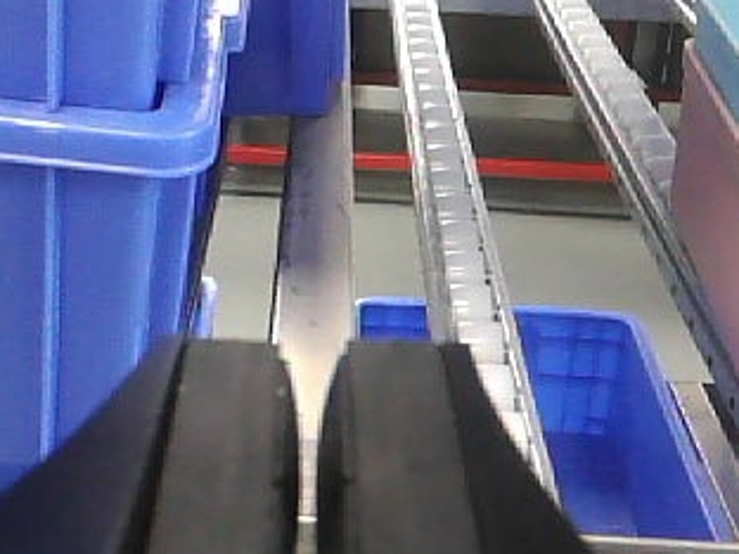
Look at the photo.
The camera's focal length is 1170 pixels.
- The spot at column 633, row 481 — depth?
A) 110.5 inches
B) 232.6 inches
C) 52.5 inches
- C
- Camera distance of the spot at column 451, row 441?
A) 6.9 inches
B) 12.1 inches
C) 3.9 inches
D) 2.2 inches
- C
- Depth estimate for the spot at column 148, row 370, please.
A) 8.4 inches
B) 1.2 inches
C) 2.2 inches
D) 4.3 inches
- D
